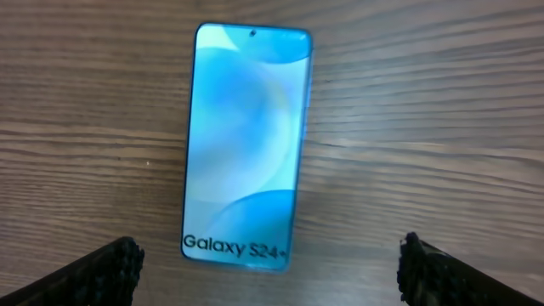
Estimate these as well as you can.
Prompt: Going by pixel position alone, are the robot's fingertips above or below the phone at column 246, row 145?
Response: Below.

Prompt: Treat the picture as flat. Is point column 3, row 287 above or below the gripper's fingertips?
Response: Below.

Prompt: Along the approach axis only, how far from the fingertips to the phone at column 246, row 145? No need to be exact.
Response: 9 centimetres.

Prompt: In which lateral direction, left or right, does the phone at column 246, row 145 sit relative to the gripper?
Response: Left.

